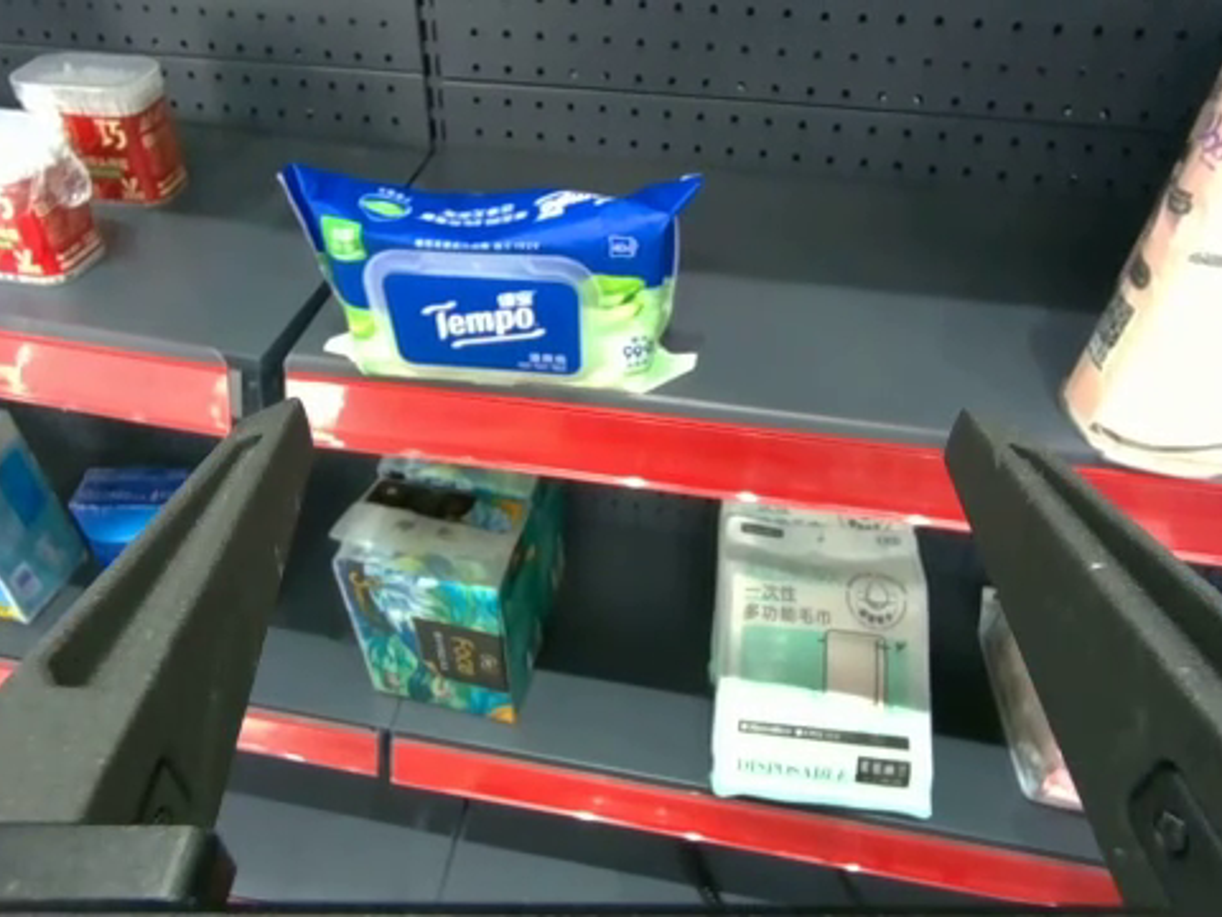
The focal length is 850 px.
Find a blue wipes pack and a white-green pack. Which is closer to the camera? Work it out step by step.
Blue wipes pack: pixel (502, 289), depth ≈ 38.7 cm
White-green pack: pixel (818, 663), depth ≈ 69.1 cm
Compare the depths: 38.7 < 69.1
Closer: blue wipes pack
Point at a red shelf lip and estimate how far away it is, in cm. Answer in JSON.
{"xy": [151, 390], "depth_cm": 45.5}
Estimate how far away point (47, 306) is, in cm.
47.6
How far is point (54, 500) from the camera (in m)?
0.78
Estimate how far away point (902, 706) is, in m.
0.68
